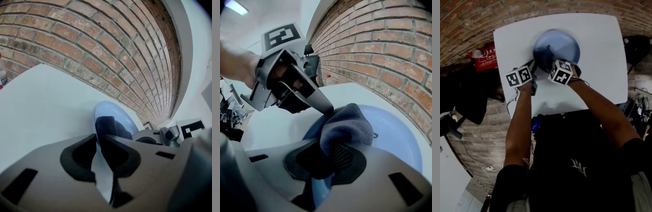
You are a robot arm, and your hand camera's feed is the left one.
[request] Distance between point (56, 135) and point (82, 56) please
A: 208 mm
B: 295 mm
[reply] B
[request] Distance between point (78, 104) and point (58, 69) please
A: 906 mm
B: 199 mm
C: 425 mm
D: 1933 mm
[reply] B
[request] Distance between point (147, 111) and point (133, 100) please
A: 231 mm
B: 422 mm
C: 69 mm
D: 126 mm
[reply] B
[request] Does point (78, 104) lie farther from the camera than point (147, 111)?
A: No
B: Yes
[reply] A
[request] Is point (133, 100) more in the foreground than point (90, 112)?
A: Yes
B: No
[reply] B
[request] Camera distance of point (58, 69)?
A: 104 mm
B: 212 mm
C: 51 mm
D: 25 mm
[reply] B
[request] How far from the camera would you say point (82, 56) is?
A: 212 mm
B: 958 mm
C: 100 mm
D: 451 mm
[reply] A
